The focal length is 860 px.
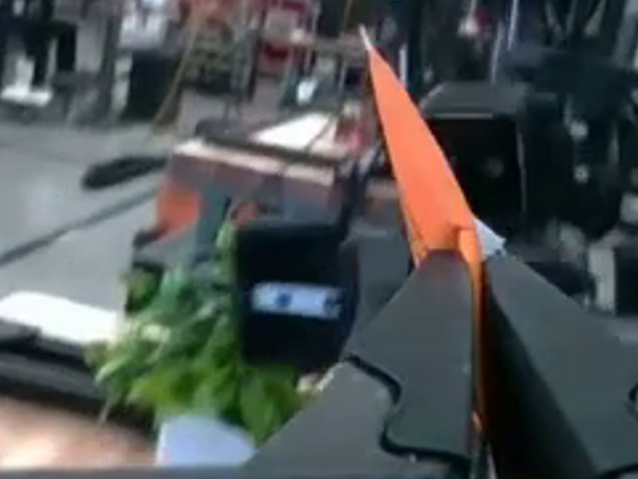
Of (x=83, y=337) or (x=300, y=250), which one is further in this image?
(x=83, y=337)

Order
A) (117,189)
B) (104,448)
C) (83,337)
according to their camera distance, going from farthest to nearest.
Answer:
(117,189) > (83,337) > (104,448)

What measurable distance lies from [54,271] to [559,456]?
3.53 meters

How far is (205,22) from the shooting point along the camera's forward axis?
5296mm

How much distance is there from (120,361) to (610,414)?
0.45 meters

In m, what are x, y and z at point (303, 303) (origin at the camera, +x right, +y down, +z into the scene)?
(-0.006, 0.026, 0.362)

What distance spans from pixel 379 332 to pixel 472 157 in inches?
10.29

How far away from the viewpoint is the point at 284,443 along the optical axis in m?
0.06

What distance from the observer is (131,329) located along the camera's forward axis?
1.678ft

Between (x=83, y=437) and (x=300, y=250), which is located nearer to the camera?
(x=300, y=250)

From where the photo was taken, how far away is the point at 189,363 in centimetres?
48.7

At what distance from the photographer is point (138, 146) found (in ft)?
17.09

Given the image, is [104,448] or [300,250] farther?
[104,448]

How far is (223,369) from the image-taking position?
0.48 metres

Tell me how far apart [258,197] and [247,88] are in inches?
146.81

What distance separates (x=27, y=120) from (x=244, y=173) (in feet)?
13.55

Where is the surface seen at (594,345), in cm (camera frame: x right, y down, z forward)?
(2.6, 1.0, 7.9)

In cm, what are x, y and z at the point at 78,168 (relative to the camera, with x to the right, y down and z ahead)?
(-129.3, -39.8, 480.6)

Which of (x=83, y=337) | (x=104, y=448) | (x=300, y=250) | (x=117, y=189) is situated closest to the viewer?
(x=300, y=250)

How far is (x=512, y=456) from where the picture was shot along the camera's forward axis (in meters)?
0.09

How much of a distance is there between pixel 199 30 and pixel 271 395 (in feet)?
16.64

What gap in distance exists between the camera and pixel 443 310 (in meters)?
0.09

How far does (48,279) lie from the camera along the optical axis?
3.36 meters
